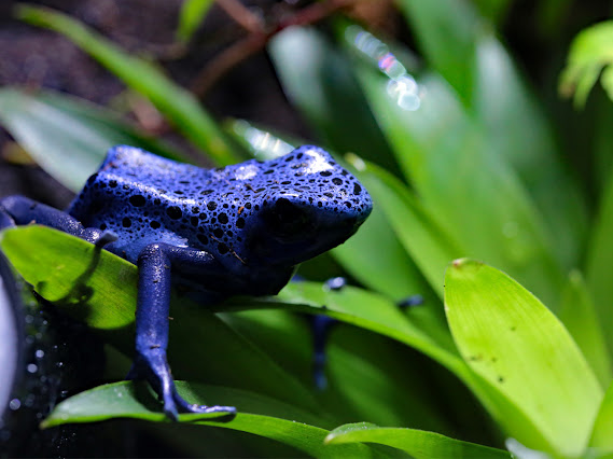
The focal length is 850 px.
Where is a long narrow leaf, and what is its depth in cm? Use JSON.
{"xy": [456, 169], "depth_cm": 12.3}
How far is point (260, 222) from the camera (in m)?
0.094
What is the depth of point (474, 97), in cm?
13.9
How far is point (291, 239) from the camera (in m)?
0.094
